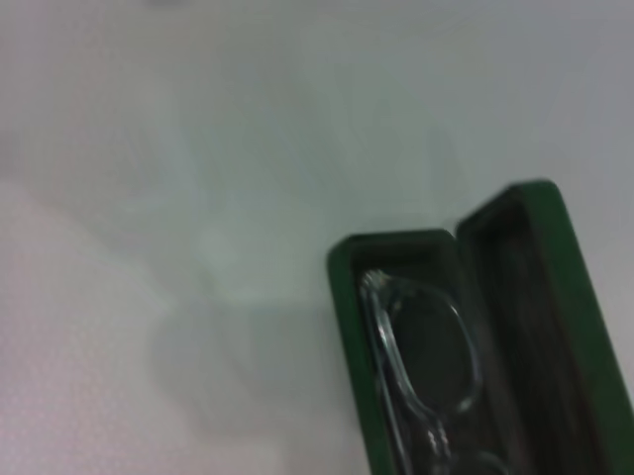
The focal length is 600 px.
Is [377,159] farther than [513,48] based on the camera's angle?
No

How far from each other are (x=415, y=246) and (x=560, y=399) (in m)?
0.088

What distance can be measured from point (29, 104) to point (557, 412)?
236 millimetres

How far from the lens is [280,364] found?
0.245 m

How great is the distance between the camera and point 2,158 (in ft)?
0.734

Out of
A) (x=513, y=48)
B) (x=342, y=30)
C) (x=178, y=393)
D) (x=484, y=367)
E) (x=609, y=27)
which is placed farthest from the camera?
(x=609, y=27)

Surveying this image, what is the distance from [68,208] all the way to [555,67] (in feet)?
1.041

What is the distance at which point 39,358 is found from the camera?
0.682 feet

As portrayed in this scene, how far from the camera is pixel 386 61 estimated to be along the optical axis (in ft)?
1.077

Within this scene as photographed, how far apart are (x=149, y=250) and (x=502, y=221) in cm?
14.3

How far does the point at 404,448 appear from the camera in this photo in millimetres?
242

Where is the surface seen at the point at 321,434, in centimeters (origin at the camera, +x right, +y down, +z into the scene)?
(-0.1, 7.9, 24.4)

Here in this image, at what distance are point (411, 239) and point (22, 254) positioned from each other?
15.9cm

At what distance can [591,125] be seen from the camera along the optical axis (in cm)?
39.6

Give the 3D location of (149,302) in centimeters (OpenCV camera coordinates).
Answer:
(-6.7, 2.4, 23.0)

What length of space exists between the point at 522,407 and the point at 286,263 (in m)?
0.116

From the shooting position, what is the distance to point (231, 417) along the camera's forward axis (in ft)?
0.753

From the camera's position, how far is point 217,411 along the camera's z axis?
0.748ft

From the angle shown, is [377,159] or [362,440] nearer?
[362,440]

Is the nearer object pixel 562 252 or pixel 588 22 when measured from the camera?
pixel 562 252

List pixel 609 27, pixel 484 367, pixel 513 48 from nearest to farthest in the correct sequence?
pixel 484 367 < pixel 513 48 < pixel 609 27

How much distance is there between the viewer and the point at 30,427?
20.0 centimetres

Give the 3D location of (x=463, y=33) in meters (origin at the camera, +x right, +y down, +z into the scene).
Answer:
(0.084, -0.125, 0.366)
